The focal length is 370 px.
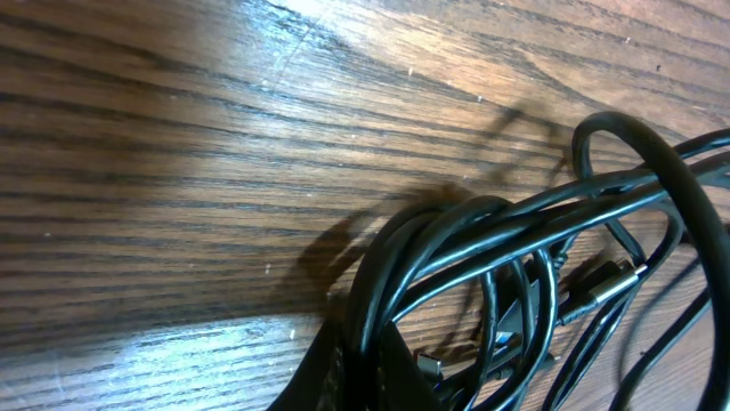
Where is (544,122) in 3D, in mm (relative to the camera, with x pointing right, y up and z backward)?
(56, 26, -116)

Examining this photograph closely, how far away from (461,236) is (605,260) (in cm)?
11.2

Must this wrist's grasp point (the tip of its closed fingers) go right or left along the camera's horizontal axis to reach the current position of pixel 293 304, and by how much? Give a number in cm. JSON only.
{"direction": "left", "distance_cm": 1.8}

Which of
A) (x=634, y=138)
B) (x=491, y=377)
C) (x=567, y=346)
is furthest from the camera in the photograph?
(x=567, y=346)

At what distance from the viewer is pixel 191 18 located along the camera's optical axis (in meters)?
0.07

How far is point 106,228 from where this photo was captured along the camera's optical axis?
0.235ft

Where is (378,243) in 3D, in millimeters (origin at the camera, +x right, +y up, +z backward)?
(3, -10, -94)

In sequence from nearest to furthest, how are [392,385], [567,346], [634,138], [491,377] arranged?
[392,385], [634,138], [491,377], [567,346]

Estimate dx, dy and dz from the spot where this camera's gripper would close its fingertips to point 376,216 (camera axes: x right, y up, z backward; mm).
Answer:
(4, 31, -5)

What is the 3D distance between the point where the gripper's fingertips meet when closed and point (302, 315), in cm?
1.8

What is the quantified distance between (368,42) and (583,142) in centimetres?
7.8

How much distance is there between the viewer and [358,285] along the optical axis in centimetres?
8.7

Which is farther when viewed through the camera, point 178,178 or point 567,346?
point 567,346

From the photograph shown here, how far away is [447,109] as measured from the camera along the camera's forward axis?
97 mm

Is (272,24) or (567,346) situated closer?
(272,24)

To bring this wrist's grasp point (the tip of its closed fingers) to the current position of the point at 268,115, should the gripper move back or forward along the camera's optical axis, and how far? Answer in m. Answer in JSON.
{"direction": "back", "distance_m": 0.018}

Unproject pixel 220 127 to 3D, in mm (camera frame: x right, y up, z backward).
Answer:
(-29, 16, -74)

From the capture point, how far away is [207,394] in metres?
0.10

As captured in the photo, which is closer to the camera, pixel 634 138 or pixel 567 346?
pixel 634 138

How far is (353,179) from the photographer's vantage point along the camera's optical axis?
93 millimetres

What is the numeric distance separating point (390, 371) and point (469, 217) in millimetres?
44

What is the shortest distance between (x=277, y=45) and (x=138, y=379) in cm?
8.2

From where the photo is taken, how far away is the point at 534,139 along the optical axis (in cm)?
11.7

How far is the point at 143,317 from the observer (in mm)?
81

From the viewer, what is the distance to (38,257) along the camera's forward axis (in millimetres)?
68

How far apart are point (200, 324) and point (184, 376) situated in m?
0.01
